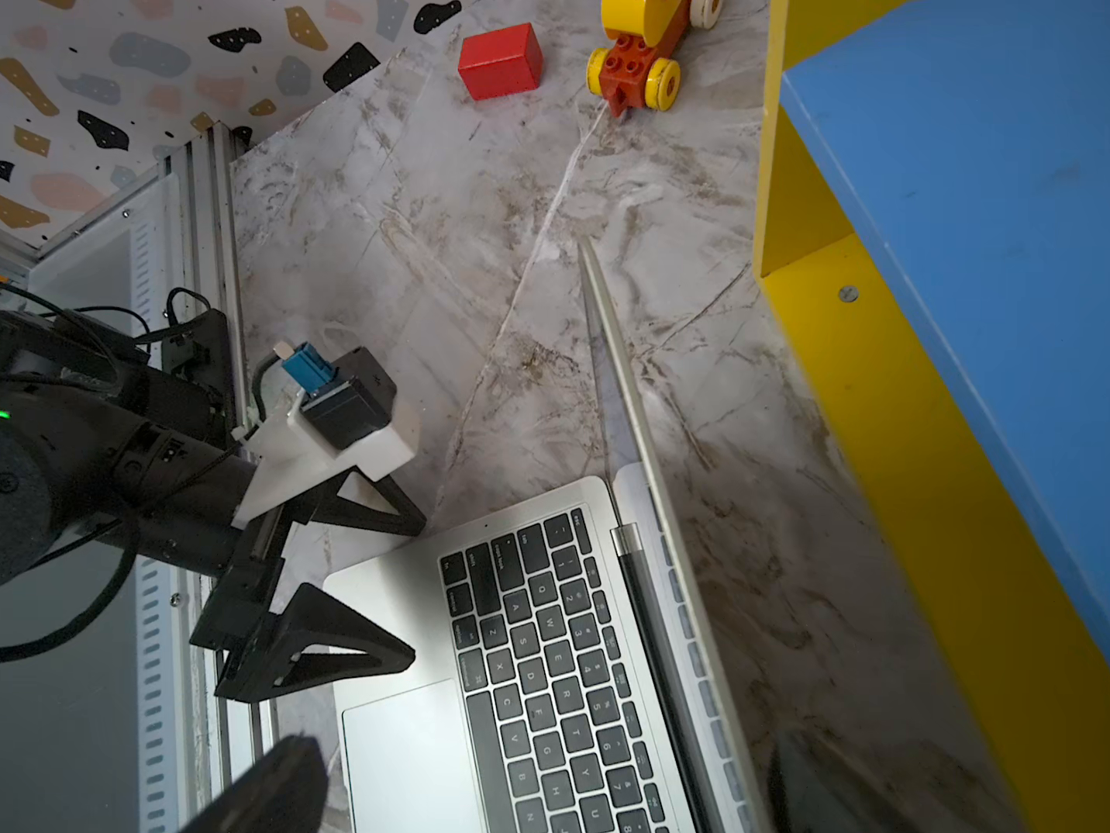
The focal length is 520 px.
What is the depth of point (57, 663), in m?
0.448
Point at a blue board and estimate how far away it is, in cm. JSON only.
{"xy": [1057, 157], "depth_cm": 15.2}
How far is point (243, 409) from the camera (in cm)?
44.0
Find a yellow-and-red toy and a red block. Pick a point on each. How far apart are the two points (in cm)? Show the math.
Yellow-and-red toy: at (633, 75), depth ≈ 34.9 cm
Red block: at (499, 66), depth ≈ 39.8 cm
Gap in the image plane ≈ 10.3 cm
Depth gap = 39.8 - 34.9 = 4.9 cm
Distance = √(gap in the image plane² + depth gap²) = √(10.3² + 4.9²) = 11.4 cm
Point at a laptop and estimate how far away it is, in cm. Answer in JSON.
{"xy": [556, 796], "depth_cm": 29.0}
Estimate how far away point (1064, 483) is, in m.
0.137
